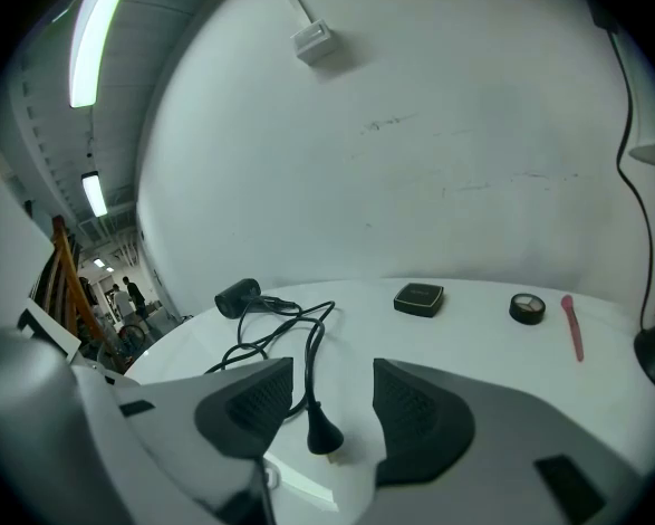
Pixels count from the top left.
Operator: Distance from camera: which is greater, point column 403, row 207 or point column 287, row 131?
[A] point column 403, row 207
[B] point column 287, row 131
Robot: [B] point column 287, row 131
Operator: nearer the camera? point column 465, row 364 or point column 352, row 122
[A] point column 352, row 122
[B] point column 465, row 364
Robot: [B] point column 465, row 364
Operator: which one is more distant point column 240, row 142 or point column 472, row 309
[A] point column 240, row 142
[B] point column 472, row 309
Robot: [A] point column 240, row 142
